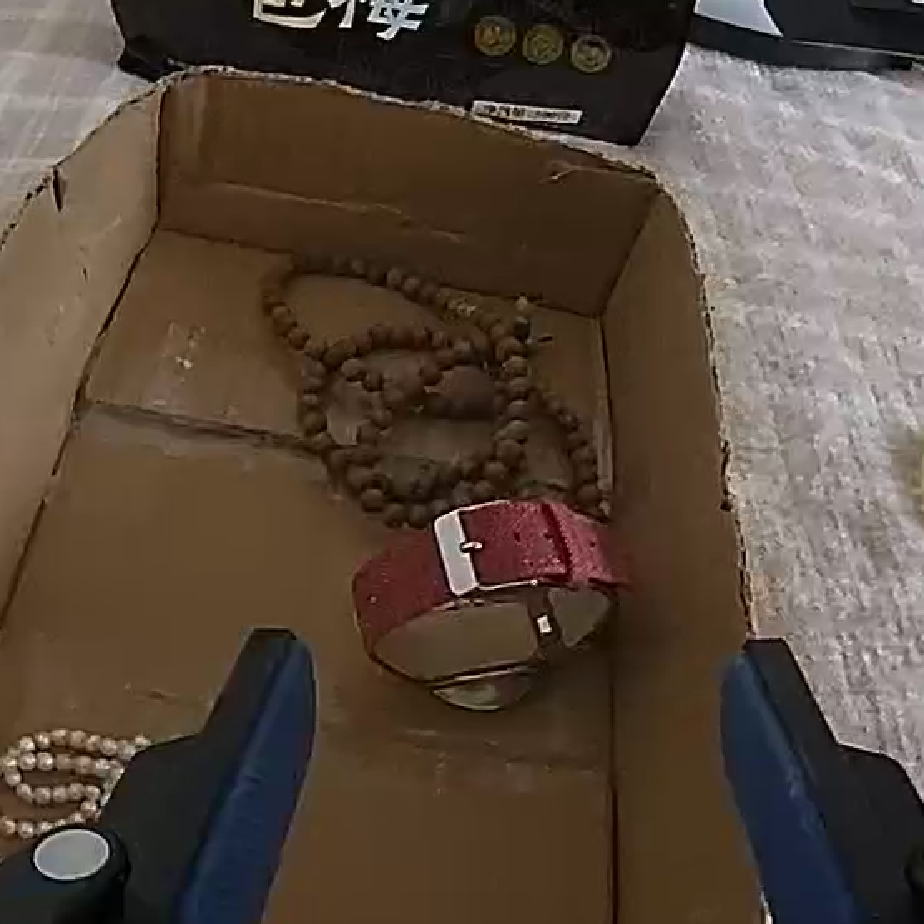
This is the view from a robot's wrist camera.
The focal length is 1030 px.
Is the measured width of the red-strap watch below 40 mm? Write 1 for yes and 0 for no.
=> 0
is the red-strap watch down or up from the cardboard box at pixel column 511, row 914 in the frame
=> up
